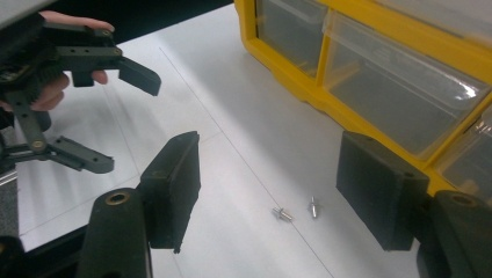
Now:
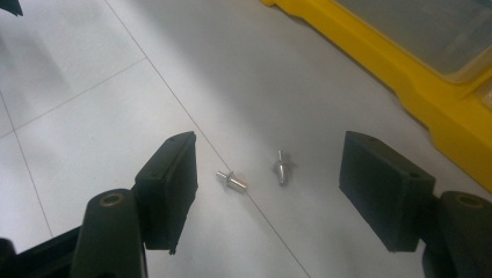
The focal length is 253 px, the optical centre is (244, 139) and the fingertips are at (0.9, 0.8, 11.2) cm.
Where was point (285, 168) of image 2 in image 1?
[316, 208]
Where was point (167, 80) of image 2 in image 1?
[236, 147]
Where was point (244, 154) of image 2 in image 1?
[289, 198]
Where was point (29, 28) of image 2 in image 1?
[145, 107]
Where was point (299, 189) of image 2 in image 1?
[326, 221]
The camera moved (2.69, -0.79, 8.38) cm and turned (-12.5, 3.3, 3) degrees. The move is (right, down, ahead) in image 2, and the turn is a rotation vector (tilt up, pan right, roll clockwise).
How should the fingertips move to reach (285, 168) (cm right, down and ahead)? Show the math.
Same point in image 1: (316, 208)
Lens distortion: small
Without the rotation = (316, 208) rotated by (12.5, -3.3, -3) degrees = (300, 147)
Parallax in y = 147 - 168 = -21 px
Pixels from centre = 147 - 139 = 8 px
Depth = (focal length × move down - pixels from centre × move ahead) / parallax = (253 × (-0.79) - 8 × 8.38) / (-21) = (-199.87 - 67.04) / (-21) = -266.91 / (-21) = 12.7 cm
Right of the camera = (x - centre x) × depth / focal length = (285 - 244) × 12.7 / 253 = 2.1 cm
Down from the camera = (y - centre y) × depth / focal length = (168 - 139) × 12.7 / 253 = 1.5 cm
From the fingertips = (right, down, depth) - fingertips = (2.1, 1.5, 12.7) - (0.9, 0.8, 11.2) = (1.2, 0.7, 1.5) cm
Is that point where the fingertips would close? maybe
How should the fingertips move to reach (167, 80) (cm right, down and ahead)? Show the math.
Same point in image 1: (236, 147)
Lens distortion: small
Without the rotation = (236, 147) rotated by (12.5, -3.3, -3) degrees = (220, 92)
Parallax in x = 220 - 167 = 53 px
Pixels from centre = 220 - 244 = -24 px
Depth = (focal length × move right - pixels from centre × move ahead) / parallax = (253 × 2.69 - (-24) × 8.38) / 53 = (680.57 - (-201.12)) / 53 = 881.69 / 53 = 16.6 cm
Right of the camera = (x - centre x) × depth / focal length = (167 - 244) × 16.6 / 253 = -5.1 cm
Down from the camera = (y - centre y) × depth / focal length = (80 - 139) × 16.6 / 253 = -3.9 cm
From the fingertips = (right, down, depth) - fingertips = (-5.1, -3.9, 16.6) - (0.9, 0.8, 11.2) = (-6.0, -4.7, 5.4) cm
Is that point where the fingertips would close? no
